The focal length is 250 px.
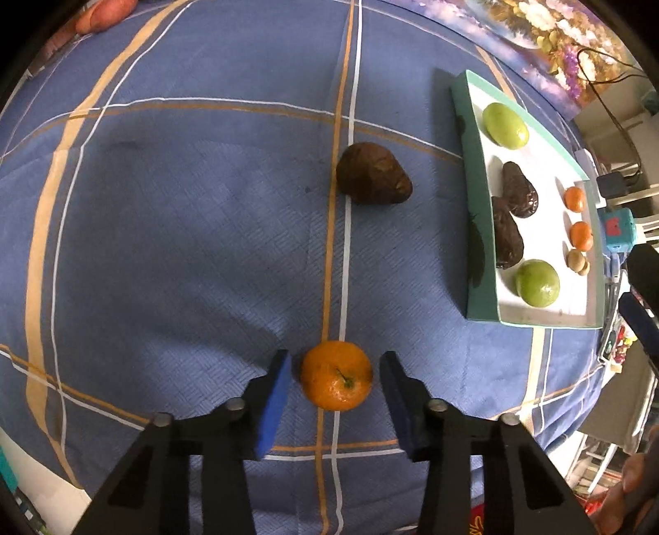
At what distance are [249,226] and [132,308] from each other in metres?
0.08

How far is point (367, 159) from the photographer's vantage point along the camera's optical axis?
116 millimetres

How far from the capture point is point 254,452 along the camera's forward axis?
6.0 cm

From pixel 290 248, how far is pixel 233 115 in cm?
9.8

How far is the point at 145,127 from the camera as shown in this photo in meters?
0.11

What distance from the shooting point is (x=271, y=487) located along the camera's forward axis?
0.393ft

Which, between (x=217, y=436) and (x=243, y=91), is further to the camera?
(x=243, y=91)

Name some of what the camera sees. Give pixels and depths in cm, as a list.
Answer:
- tray (480, 243): 14.5 cm
- mandarin (337, 375): 11.2 cm

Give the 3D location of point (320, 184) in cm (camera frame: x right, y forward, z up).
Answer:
(-0.7, 13.6, 6.0)

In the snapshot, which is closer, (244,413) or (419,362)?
(244,413)

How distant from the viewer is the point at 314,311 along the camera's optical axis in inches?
5.25

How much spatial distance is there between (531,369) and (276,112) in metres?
0.30

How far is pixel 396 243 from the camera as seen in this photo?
147mm

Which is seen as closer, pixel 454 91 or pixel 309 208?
pixel 309 208

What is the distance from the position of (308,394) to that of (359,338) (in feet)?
0.14

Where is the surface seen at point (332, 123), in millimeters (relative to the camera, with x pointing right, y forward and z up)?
(-1, 139, 108)

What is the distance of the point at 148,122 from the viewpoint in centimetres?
10.7

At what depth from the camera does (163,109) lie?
11.0 cm
